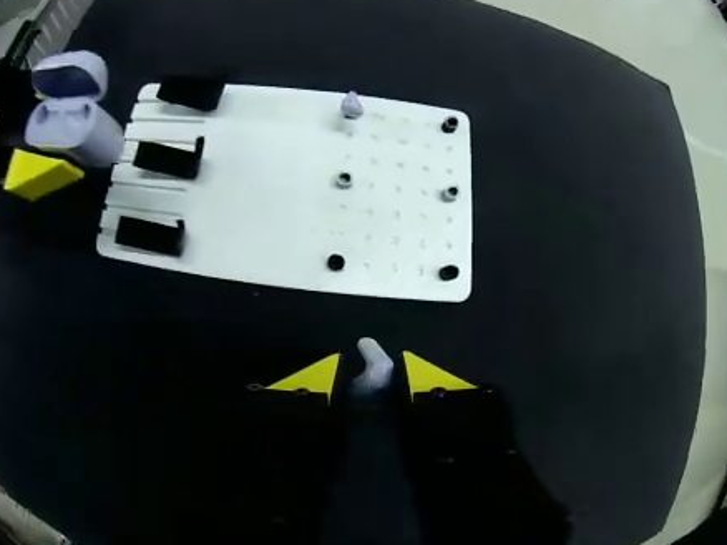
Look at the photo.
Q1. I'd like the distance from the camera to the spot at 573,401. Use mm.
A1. Roughly 253 mm.

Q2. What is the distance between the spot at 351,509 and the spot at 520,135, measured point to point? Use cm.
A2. Straight line: 34.7 cm.

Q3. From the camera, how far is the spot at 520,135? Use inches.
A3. 10.9 in from the camera.

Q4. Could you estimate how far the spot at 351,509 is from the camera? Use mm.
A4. It's roughly 228 mm from the lens.

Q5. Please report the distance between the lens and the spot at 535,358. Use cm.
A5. It's about 25.4 cm away.

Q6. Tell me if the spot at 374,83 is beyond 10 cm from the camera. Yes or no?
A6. yes

